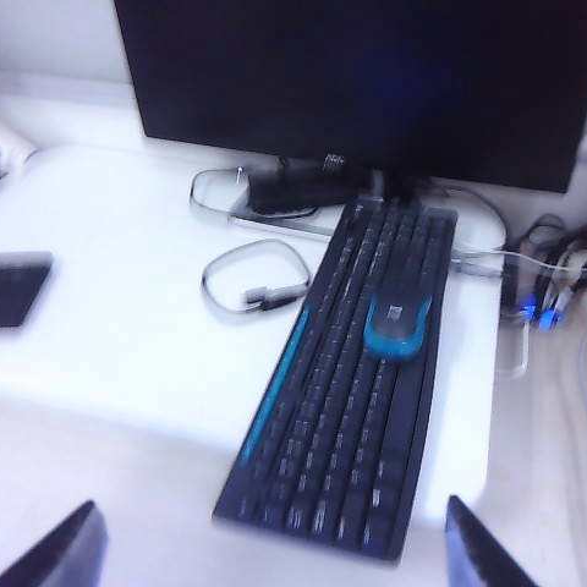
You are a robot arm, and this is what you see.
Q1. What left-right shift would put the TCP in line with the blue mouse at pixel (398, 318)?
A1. 6.3cm right, more or less.

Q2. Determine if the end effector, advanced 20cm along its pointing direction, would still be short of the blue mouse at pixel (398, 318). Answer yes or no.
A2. Yes.

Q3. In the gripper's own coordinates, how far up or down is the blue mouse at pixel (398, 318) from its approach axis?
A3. You'd move 20.7cm down.

